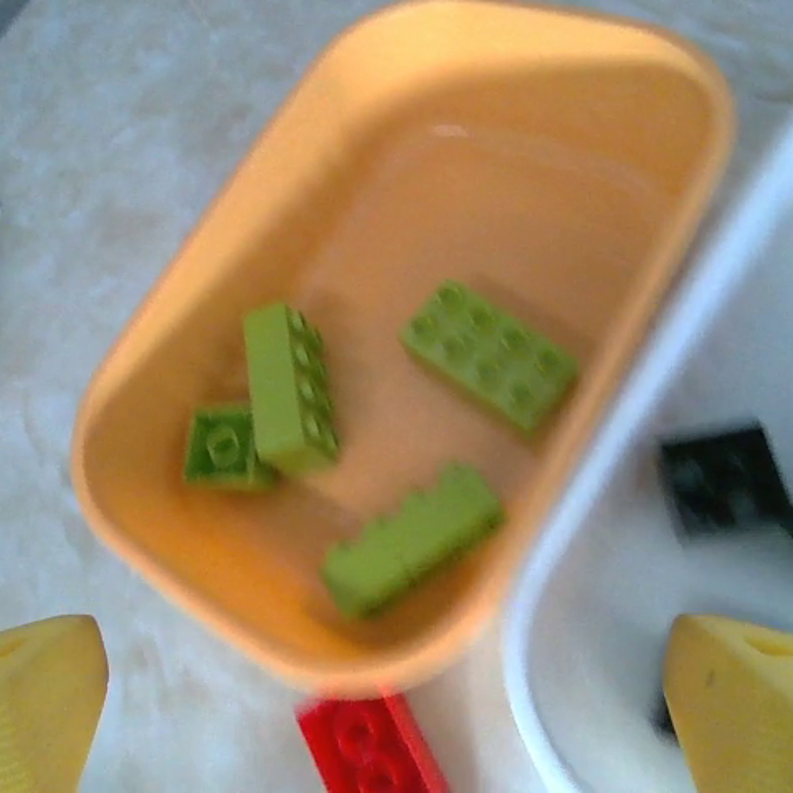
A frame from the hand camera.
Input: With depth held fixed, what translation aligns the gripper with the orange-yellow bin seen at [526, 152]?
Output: 6.5cm right, 4.8cm up
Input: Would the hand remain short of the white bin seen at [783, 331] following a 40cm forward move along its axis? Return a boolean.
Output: False
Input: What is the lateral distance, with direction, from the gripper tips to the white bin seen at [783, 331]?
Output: 14.4cm right
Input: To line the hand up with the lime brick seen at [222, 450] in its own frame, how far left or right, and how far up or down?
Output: 6.4cm left, 5.8cm down
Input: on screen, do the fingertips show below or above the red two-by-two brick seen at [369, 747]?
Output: Above
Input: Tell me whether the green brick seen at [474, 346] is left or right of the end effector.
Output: Right
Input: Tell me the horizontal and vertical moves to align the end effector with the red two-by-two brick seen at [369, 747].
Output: 0.4cm left, 11.9cm down
